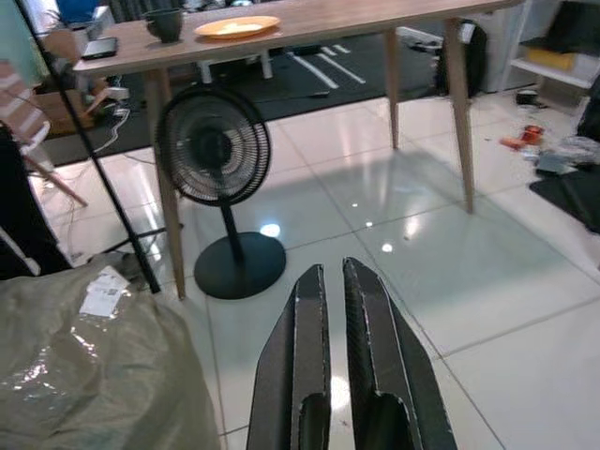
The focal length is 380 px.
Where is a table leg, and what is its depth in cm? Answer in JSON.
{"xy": [167, 188], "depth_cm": 96.6}
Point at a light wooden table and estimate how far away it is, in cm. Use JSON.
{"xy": [394, 14], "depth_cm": 89.7}
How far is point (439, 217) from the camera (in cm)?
126.6
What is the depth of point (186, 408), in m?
0.606
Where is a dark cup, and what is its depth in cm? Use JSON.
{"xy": [169, 23], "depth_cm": 86.3}
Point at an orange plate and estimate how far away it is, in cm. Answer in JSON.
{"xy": [236, 25], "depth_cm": 89.0}
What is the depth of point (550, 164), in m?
1.417
